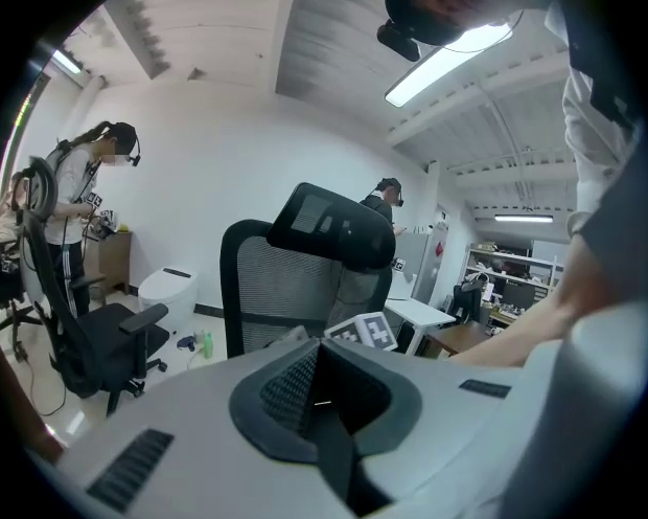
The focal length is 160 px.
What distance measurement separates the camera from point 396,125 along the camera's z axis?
232.6 centimetres

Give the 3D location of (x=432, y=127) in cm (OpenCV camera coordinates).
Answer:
(201.7, -247.2, 205.5)

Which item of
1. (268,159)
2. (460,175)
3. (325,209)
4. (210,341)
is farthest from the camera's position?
(460,175)

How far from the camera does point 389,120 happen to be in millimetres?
2283

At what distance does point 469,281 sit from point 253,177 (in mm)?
4328

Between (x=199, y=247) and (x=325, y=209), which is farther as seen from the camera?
(x=199, y=247)

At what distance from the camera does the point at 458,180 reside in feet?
10.464

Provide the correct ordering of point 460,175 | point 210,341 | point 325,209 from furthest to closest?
point 460,175
point 210,341
point 325,209

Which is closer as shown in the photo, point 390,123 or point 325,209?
point 325,209

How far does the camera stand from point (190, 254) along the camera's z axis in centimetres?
193.8

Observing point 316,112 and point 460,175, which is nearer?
point 316,112

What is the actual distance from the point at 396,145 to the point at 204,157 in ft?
11.731

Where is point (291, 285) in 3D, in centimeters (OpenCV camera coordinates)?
(-11.2, 8.8, 52.7)

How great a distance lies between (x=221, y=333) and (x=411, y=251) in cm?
329.1

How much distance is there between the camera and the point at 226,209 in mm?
2022

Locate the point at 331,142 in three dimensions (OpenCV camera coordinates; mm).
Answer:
(132, -1985, 2315)

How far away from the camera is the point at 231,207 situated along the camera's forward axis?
2043 millimetres

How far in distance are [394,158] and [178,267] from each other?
437.4 cm

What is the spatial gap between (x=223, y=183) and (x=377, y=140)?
2.894 metres

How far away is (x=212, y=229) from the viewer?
200.5cm

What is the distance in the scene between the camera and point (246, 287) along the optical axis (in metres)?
0.453

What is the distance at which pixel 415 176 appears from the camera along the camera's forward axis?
3.037 m

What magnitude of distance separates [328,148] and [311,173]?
0.563m
